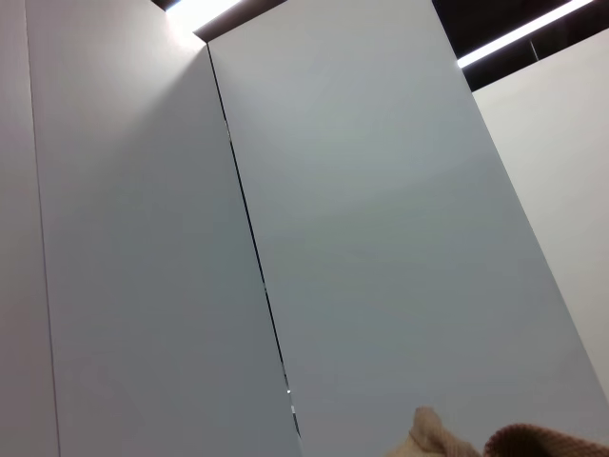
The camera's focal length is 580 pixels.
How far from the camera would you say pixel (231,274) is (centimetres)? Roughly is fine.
92
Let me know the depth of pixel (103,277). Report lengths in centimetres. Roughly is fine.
66
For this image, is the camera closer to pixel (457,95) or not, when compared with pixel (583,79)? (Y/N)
Y
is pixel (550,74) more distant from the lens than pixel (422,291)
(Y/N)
Y
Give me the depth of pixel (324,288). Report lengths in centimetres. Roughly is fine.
95
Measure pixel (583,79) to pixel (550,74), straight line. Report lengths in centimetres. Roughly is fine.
14
